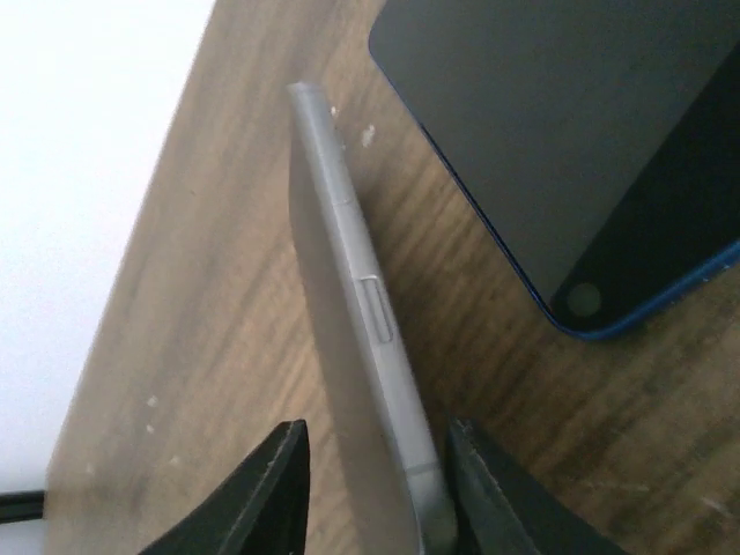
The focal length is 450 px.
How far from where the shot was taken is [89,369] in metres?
0.53

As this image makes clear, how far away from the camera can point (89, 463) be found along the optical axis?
0.45m

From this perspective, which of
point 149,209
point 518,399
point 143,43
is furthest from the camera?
point 149,209

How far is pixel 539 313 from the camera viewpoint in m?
0.11

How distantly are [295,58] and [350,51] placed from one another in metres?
0.06

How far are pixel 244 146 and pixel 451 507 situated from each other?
255 mm

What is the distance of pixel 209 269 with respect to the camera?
289mm

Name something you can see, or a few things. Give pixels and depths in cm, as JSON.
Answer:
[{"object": "blue-edged dark phone", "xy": [578, 150], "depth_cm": 10.2}, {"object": "grey phone", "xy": [359, 301], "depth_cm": 9.9}]

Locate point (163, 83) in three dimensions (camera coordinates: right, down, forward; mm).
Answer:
(-200, -187, 424)

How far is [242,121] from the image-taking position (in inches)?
11.56

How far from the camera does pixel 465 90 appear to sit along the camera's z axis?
0.432ft

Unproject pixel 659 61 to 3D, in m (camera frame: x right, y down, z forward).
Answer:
(0.059, -0.045, 0.092)

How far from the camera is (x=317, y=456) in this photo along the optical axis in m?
0.17

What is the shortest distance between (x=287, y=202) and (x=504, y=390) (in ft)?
0.49

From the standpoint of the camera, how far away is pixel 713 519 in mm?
79

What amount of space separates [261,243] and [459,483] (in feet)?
0.60

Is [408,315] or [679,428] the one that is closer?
[679,428]
